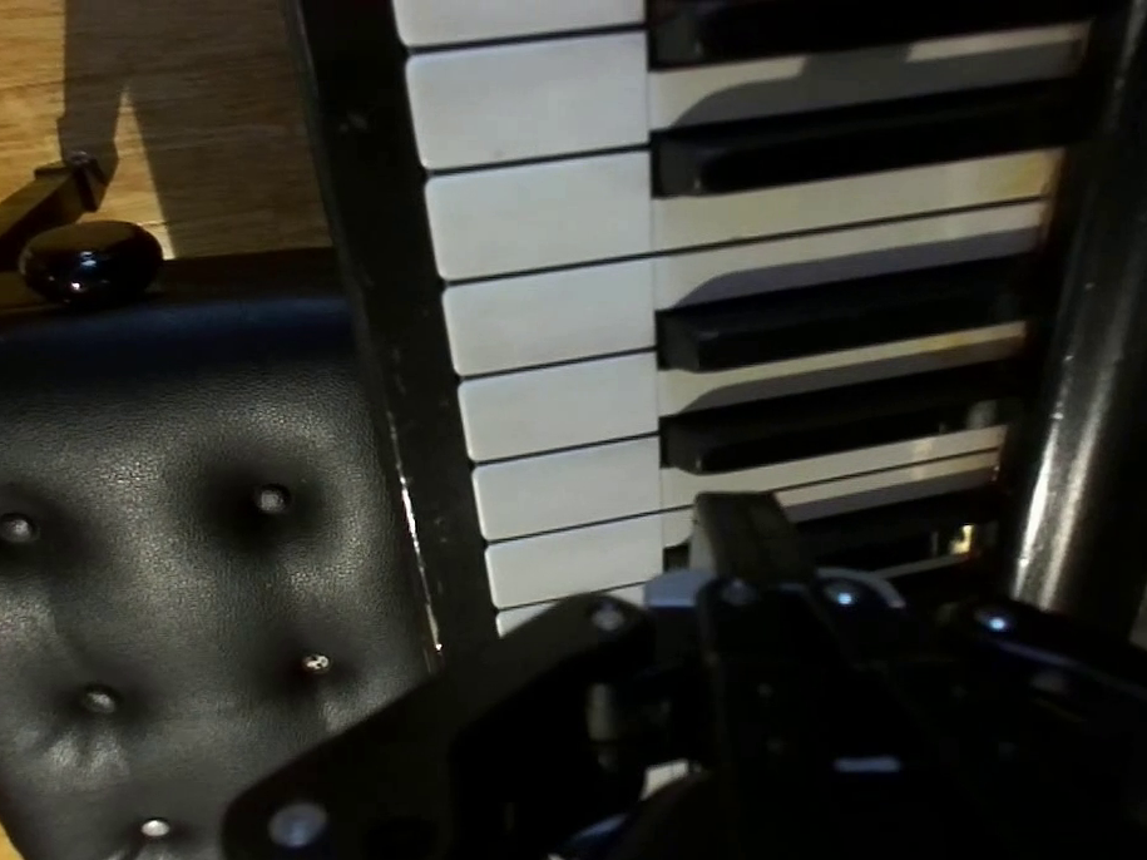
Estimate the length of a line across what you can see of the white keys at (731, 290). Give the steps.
True span ≈ 14.4 cm
Edge pixels: (449, 332), (1034, 247)
Span in pixels = √((1034 - 449)² + (332 - 247)²) = 591 px
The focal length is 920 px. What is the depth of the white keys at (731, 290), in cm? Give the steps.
Distance = focal length · true span / span in pixels = 920 · 14.4 / 591 = 22.4 cm
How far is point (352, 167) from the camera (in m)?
0.203
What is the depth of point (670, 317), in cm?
21.4
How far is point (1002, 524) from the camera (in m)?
0.261
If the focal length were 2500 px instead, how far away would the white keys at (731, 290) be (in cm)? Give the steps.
Distance = focal length · true span / span in pixels = 2500 · 14.4 / 591 = 60.9 cm
